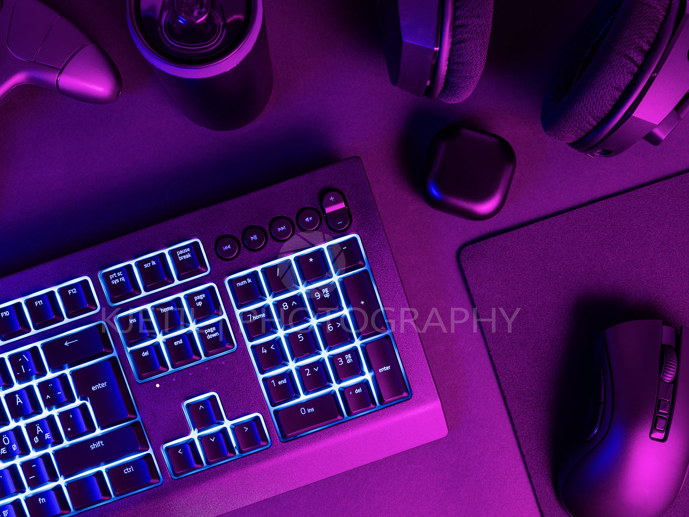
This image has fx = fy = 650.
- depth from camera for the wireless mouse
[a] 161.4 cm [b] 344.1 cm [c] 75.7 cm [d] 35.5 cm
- d
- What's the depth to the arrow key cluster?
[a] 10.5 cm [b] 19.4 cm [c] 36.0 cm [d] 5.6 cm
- c
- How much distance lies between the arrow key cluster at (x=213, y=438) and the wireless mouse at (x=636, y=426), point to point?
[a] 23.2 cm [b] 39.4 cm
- a
